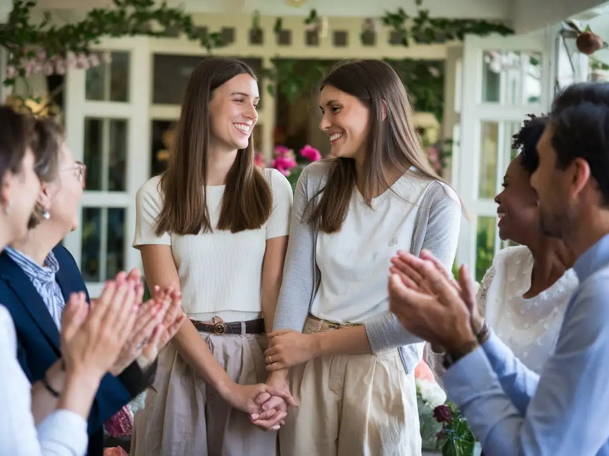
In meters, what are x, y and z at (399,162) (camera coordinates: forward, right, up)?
(2.17, 0.26, 0.18)

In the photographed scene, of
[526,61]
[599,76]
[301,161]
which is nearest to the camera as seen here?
[599,76]

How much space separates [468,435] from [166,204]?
1291mm

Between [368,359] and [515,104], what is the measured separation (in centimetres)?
416

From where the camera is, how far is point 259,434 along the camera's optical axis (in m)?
2.13

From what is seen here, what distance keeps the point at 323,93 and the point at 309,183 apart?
0.26 m

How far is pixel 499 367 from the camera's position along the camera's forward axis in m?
1.44

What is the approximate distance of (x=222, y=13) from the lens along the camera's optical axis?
5761mm

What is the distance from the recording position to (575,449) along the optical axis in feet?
3.92

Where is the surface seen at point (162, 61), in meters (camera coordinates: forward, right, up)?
(8.21, -1.50, 1.76)

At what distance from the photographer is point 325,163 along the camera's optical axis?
7.51 ft

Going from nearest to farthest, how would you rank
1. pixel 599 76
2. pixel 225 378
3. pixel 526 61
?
pixel 225 378 < pixel 599 76 < pixel 526 61

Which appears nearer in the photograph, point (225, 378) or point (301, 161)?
point (225, 378)

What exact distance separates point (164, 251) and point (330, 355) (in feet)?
1.83

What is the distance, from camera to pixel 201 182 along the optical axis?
2.27 metres

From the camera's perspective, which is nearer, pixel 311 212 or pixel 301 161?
pixel 311 212

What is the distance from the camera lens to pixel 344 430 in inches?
80.4

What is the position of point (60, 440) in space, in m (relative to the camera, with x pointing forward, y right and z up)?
(1.24, -0.39, -0.34)

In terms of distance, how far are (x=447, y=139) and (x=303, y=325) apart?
447 cm

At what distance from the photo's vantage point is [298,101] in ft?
29.1

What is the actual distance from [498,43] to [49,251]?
15.2 ft

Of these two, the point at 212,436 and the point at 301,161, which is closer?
the point at 212,436

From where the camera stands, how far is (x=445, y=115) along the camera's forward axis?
643cm
